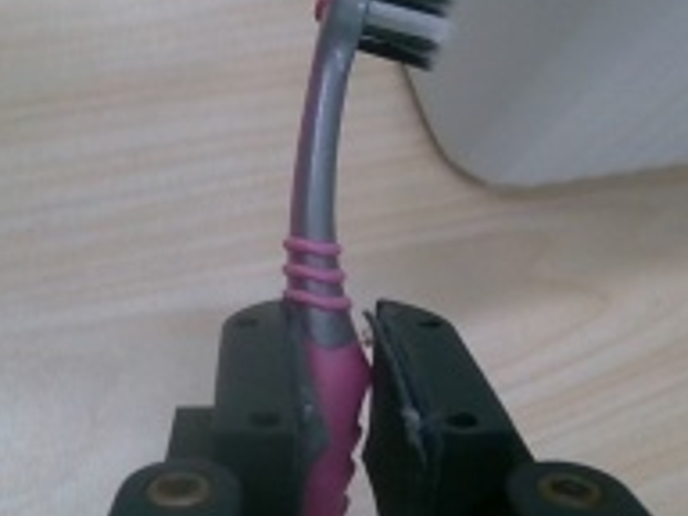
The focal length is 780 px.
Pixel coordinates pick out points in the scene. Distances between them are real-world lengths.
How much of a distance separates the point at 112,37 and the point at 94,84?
0.02 m

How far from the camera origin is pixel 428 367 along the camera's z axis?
0.09 m

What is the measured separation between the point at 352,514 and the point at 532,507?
11.4 centimetres

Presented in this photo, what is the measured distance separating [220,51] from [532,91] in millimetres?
85

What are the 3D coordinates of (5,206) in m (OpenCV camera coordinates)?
(-0.082, -0.013, 0.181)

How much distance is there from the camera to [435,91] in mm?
215

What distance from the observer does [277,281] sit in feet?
0.64

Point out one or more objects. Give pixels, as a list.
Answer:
- toothbrush (324, 213)

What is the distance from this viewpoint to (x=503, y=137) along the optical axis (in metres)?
0.20

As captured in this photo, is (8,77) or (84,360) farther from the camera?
(8,77)

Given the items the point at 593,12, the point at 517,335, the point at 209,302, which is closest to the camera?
the point at 593,12

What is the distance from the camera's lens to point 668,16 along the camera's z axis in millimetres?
163

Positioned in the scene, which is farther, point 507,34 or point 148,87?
point 148,87

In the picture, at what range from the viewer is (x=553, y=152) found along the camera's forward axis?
0.21 metres

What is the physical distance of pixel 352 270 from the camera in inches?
7.94

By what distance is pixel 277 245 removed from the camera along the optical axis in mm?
198

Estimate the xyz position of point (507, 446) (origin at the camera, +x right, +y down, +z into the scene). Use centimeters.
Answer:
(1.6, 1.9, 7.8)

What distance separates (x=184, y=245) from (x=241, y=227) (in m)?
0.02
